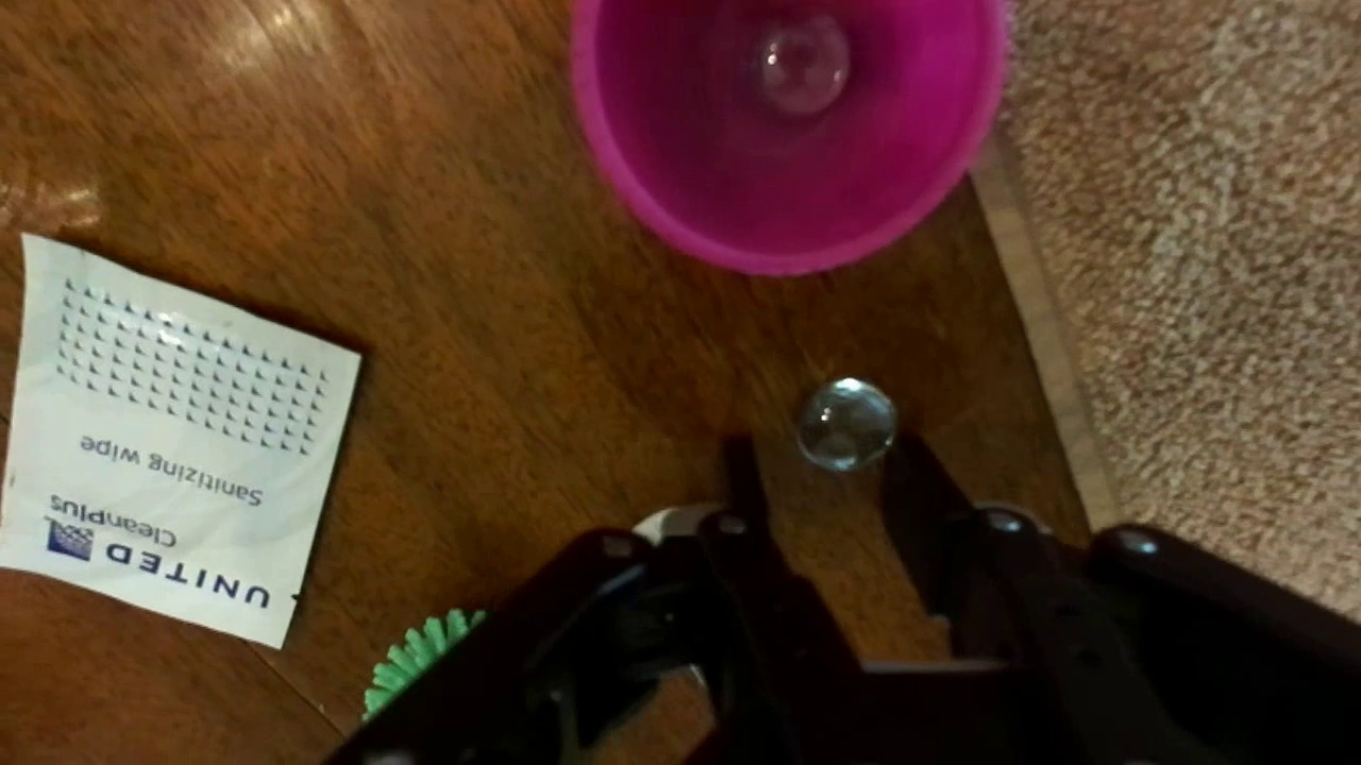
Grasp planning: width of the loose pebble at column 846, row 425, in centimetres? 2.1 centimetres
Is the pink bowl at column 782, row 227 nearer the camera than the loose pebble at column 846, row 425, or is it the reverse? the pink bowl
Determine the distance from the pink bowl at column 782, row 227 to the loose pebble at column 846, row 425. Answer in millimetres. 53 millimetres
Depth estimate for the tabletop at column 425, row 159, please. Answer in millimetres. 143 millimetres
